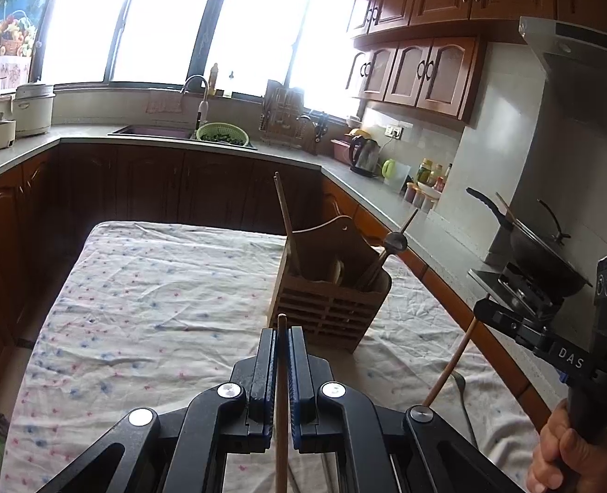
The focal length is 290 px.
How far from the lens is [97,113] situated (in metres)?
1.412

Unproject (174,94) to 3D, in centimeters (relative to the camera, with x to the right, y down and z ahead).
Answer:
(-80.4, -100.2, 153.8)

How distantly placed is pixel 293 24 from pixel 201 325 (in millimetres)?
2224

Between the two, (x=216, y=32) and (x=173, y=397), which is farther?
(x=216, y=32)

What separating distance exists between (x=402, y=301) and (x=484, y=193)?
65.2 centimetres

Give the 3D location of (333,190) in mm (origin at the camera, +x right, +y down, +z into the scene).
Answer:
(150, -274, 1380)

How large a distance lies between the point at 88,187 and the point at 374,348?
1501 mm

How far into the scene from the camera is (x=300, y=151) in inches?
69.93

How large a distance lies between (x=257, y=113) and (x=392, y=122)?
36.76 inches

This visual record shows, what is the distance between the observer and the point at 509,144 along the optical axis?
0.799 m

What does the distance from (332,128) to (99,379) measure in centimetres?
200.4

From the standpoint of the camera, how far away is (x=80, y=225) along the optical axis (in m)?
1.235

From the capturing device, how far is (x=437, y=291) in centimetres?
73.7

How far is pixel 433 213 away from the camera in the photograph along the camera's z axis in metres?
1.158

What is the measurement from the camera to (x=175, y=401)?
10.35 inches

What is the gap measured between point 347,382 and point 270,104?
5.524ft

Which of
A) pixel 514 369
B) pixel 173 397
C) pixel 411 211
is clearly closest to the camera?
pixel 173 397

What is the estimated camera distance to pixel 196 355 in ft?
1.089

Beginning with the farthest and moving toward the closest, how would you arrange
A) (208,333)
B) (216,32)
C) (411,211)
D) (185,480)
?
(216,32) > (411,211) > (208,333) > (185,480)

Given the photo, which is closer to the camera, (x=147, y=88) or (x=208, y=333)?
(x=208, y=333)

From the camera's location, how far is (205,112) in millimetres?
1562

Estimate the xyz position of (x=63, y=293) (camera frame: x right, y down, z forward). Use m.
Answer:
(-0.369, 0.069, 0.326)

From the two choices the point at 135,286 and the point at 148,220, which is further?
the point at 148,220
